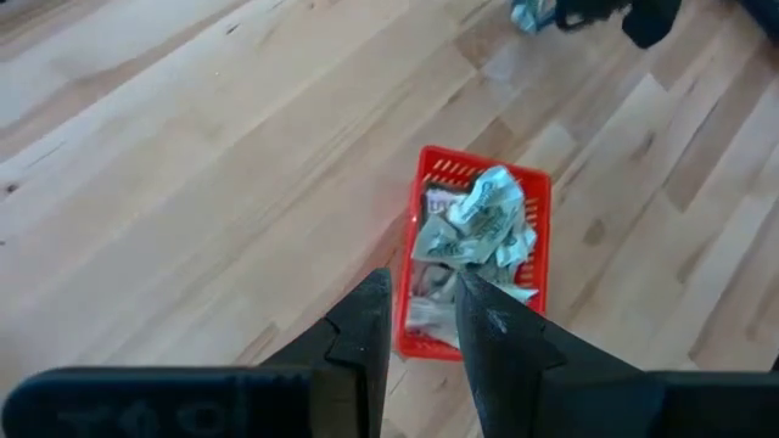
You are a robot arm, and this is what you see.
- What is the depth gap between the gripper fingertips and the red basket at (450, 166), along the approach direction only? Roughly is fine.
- ~0.22m.
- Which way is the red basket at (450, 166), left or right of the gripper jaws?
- Right.
